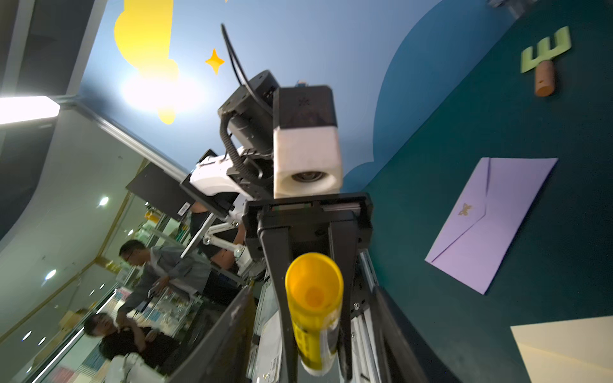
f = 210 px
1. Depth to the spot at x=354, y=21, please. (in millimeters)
about 591 mm
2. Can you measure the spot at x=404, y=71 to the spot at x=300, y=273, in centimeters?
about 69.4 cm
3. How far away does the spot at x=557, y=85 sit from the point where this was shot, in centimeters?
about 36.7 cm
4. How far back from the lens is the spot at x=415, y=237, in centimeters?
about 44.6 cm
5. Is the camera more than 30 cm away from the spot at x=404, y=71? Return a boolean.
true
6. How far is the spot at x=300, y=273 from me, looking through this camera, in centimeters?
about 9.5 cm
